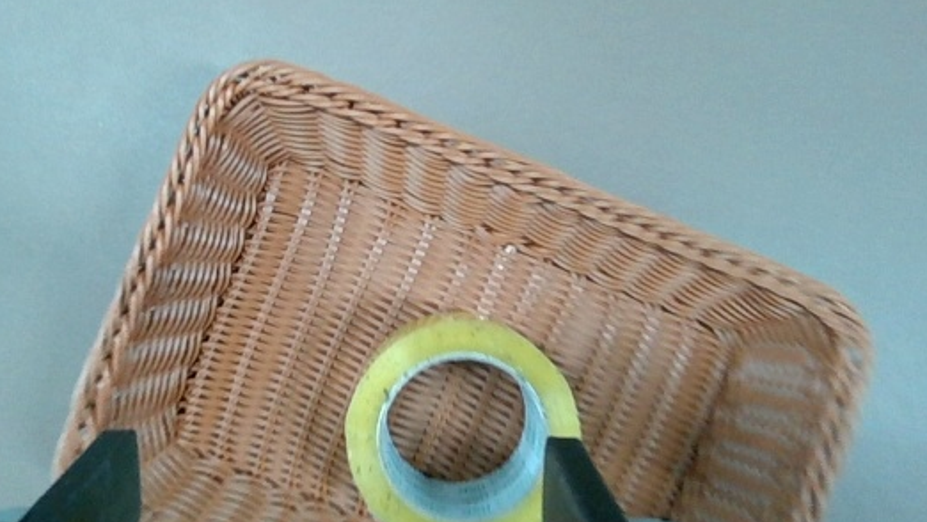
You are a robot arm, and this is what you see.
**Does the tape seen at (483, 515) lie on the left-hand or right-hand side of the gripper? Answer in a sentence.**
To bring the tool in line with the tape seen at (483, 515), nudge it right.

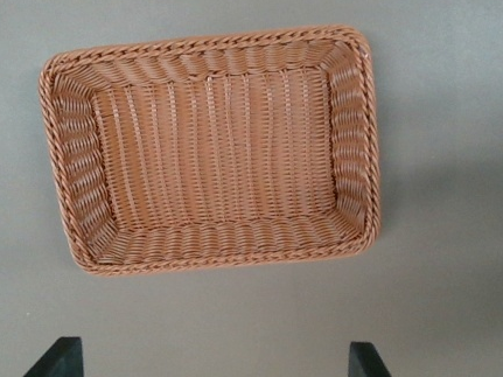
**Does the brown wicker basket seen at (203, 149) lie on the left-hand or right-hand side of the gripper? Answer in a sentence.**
To bring the tool in line with the brown wicker basket seen at (203, 149), nudge it left.

